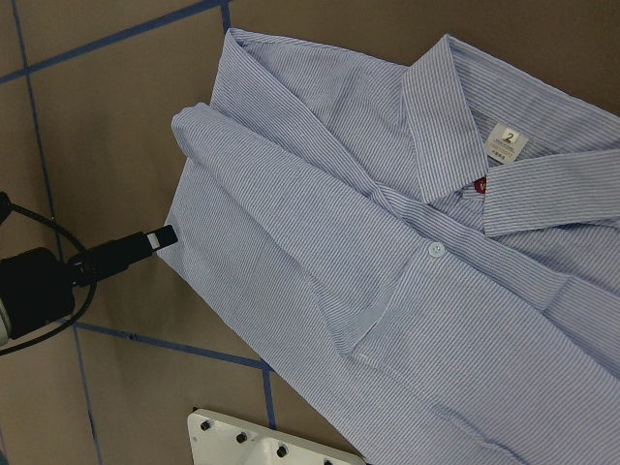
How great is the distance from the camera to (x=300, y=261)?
0.437 meters

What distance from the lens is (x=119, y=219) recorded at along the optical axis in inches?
22.91

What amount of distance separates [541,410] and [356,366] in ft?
0.519

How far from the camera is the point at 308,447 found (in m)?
0.484

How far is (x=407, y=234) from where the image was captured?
0.378m

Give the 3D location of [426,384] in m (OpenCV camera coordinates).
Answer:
(0.101, 0.133, 0.390)

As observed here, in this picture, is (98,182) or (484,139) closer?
(484,139)

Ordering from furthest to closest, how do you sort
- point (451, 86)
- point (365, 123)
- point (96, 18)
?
point (96, 18)
point (365, 123)
point (451, 86)

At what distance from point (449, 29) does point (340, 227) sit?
7.20 inches

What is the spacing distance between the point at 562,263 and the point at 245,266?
29.1 centimetres

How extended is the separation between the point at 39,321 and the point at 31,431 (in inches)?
24.15

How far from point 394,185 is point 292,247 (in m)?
0.118

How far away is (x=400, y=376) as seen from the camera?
403 millimetres

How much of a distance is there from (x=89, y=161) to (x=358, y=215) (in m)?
0.394

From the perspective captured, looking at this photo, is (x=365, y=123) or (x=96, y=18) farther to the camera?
(x=96, y=18)

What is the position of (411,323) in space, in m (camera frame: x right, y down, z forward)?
(0.087, 0.080, 0.390)

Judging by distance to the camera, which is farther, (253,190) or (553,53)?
(253,190)

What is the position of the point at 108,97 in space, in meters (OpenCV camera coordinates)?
(-0.246, -0.163, 0.545)

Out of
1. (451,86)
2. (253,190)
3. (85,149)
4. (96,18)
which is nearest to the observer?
(451,86)

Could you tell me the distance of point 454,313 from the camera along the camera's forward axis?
0.366 m

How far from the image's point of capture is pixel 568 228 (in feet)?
1.062

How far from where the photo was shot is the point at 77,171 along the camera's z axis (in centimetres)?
60.8

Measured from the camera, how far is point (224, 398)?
1.803 feet
